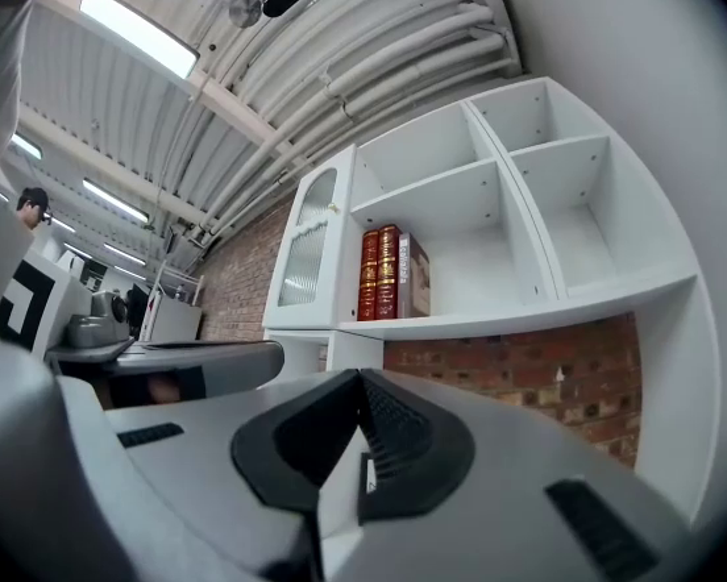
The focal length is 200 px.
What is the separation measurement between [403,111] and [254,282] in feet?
5.278

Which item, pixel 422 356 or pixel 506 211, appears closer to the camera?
pixel 506 211

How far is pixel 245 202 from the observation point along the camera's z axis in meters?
1.758

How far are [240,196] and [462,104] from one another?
6.802 ft

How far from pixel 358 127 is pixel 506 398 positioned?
4.976 ft

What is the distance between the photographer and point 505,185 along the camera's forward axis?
1.059 feet

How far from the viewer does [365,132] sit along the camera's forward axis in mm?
1113

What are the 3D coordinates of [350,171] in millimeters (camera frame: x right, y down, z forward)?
(-38, -379, 570)

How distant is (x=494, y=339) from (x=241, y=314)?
1605mm

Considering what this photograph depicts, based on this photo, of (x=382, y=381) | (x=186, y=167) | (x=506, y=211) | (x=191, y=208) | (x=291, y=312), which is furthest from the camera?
(x=191, y=208)

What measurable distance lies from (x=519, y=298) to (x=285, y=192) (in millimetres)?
1927

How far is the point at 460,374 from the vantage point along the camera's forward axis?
51.8cm

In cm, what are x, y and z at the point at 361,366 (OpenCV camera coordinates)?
(-0.4, 19.0, 48.8)

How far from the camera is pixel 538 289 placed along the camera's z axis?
27.1 centimetres

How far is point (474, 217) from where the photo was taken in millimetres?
498

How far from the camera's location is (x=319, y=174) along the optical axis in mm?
690

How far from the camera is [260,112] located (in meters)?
1.190

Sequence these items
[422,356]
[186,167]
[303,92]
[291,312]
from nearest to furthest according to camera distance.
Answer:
[291,312]
[422,356]
[303,92]
[186,167]

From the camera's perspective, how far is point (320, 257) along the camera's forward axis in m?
0.548

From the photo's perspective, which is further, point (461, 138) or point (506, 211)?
point (461, 138)

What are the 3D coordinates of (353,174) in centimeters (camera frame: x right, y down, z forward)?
(-3.0, -37.4, 57.8)

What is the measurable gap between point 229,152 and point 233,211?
2.111 feet

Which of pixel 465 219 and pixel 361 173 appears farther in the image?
pixel 361 173
